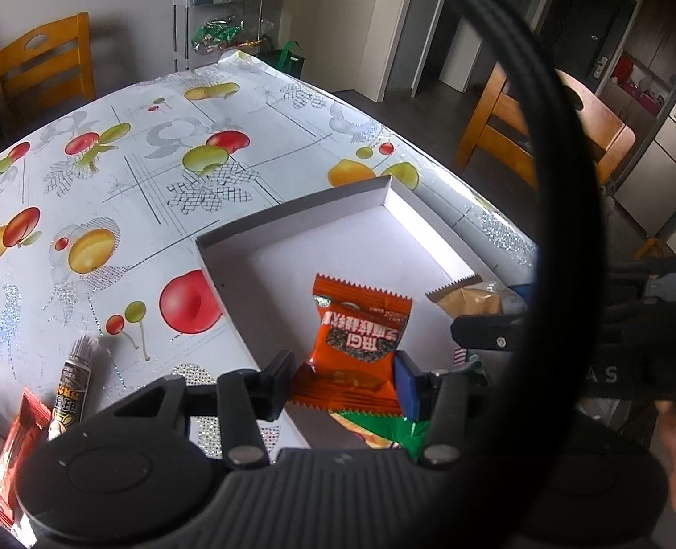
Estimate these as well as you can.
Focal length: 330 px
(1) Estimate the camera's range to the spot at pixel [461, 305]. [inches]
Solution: 7.3 in.
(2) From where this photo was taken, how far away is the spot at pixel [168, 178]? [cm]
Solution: The spot at pixel [168, 178] sits about 31.1 cm away.
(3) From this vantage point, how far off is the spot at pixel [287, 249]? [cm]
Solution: Roughly 27.2 cm.
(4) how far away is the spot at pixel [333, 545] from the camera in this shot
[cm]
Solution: The depth is 3.6 cm.
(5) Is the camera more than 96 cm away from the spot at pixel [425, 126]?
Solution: yep
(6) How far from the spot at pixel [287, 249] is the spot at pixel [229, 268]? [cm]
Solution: About 5.1 cm.
